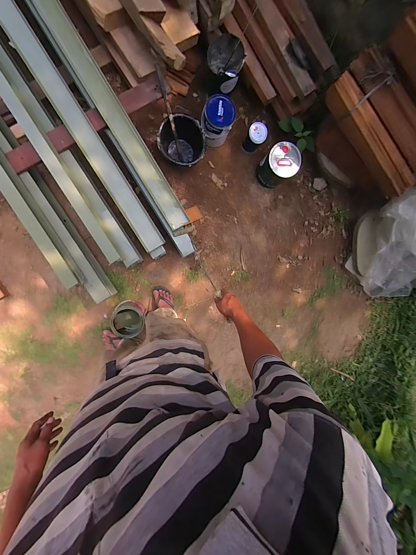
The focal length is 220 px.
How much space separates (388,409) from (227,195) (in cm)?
198.8

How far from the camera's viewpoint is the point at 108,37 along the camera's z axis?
40.23 inches

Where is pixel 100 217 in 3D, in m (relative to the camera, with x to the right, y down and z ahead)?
(-0.514, -0.287, 1.032)

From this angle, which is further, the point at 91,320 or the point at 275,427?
the point at 91,320

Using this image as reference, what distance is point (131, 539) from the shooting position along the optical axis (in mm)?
148

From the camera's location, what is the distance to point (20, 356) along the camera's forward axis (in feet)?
3.97

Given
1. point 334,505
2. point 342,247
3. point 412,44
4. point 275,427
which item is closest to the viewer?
point 334,505

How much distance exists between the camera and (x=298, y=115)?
1222 mm

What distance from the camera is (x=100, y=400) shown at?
386 millimetres

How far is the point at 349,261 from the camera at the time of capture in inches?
58.80

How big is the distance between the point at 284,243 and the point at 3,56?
1641 mm

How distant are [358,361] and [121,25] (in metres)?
2.50

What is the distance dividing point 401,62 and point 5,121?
1926mm

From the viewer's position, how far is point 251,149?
4.355ft

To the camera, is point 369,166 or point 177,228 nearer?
point 177,228

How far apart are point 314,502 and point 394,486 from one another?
6.127 feet

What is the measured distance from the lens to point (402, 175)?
42.00 inches

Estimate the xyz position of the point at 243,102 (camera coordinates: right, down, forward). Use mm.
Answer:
(211, -1048, 1301)

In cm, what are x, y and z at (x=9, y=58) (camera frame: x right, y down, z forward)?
(-88.9, -98.0, 97.0)

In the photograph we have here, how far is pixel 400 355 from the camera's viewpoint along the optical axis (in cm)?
175.9

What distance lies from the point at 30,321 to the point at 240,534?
1478mm

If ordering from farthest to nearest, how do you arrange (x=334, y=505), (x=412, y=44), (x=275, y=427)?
(x=412, y=44) → (x=275, y=427) → (x=334, y=505)

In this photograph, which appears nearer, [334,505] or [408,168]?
[334,505]
